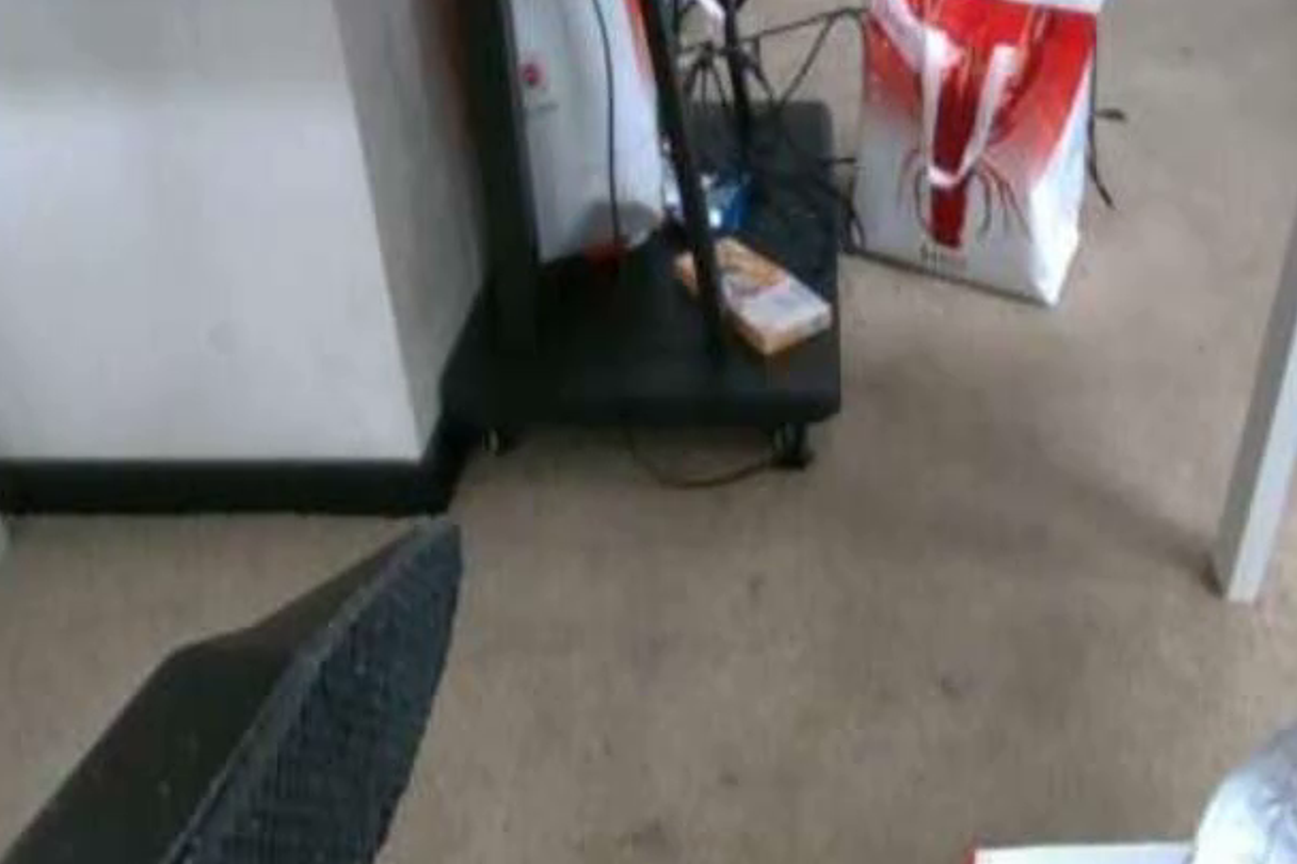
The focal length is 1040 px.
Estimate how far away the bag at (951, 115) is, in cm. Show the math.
True span: about 28.6 cm
Endpoints: (862, 107), (1087, 129)
Span in the image = sqrt((1087 - 862)^2 + (129 - 107)^2) = 226 px
Depth = focal length * true span / span in the image = 1040 * 28.6 / 226 = 131.6 cm
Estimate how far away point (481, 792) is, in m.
0.82
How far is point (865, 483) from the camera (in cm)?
110.0
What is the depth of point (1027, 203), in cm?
130.5
